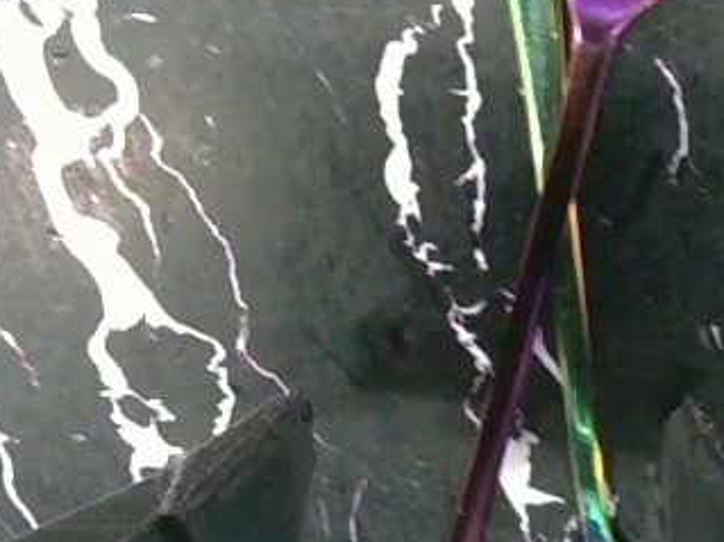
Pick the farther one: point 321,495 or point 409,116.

point 321,495

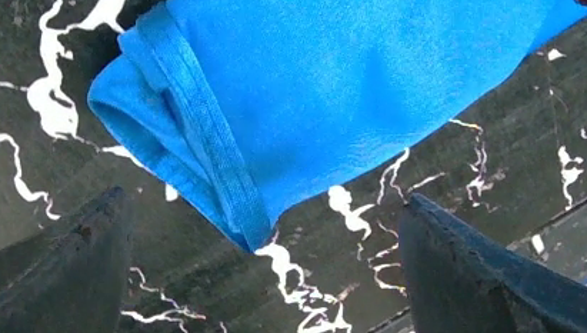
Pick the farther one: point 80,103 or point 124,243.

point 80,103

